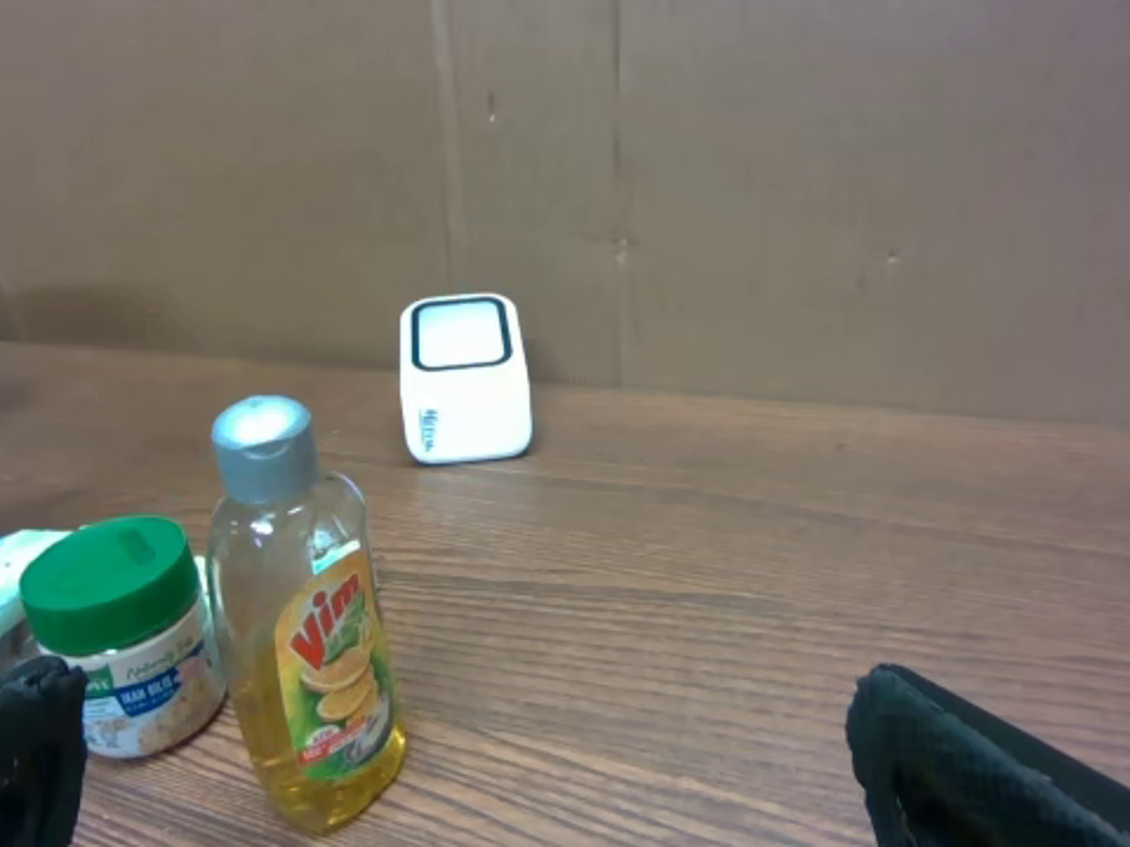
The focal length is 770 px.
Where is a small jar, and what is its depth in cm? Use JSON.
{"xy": [109, 587], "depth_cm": 30.1}
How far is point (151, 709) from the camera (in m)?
0.315
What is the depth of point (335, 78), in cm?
62.7
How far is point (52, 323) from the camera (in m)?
0.900
